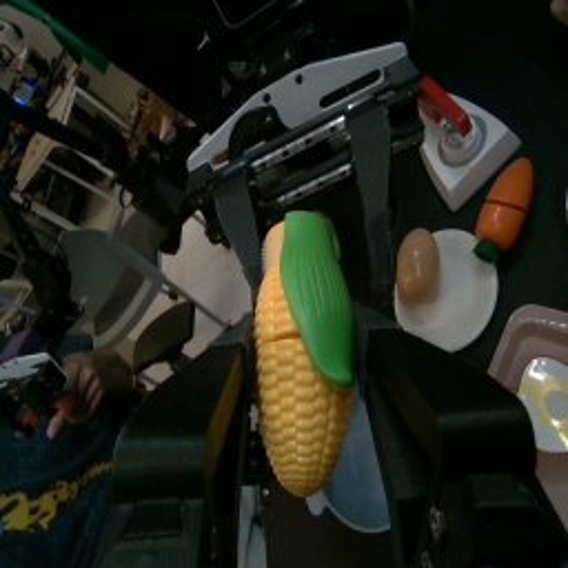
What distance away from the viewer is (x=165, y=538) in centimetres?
6.7

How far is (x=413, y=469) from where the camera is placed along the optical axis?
10.5 centimetres

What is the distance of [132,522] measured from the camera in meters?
0.069

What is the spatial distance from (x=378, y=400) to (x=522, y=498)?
5.0 centimetres

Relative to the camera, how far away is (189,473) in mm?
71

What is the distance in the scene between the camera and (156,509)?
71 millimetres

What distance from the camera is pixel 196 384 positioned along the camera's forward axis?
0.090m

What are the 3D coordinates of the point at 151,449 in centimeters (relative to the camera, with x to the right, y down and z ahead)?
(-2.7, 2.6, 7.2)

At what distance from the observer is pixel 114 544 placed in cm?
6.7

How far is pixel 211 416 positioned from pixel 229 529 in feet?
0.125

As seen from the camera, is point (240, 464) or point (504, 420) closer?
point (504, 420)

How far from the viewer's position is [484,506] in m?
0.068

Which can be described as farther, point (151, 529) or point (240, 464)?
point (240, 464)

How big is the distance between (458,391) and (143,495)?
0.071m

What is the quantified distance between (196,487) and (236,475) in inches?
1.52

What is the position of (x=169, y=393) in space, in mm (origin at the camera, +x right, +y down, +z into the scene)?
(-28, 20, 87)

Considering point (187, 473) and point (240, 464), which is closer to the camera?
point (187, 473)

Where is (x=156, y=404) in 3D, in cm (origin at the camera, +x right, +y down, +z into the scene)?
(-3.0, 2.1, 8.3)

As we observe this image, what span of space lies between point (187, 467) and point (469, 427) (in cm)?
5.9

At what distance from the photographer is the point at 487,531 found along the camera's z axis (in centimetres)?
6.5

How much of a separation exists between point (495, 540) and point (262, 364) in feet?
0.246
